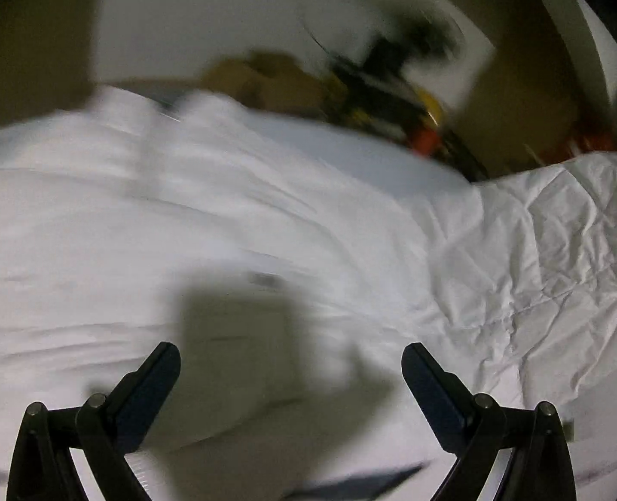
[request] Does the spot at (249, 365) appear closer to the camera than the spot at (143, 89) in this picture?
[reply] Yes
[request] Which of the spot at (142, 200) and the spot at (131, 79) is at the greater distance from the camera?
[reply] The spot at (131, 79)
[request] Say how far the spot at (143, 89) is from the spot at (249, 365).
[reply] 169.8 centimeters
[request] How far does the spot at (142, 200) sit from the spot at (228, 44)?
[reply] 163.9 centimeters
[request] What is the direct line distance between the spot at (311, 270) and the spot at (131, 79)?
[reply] 187.6 centimeters
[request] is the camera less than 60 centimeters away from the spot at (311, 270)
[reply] Yes
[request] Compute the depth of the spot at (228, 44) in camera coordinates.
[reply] 122.5 centimeters
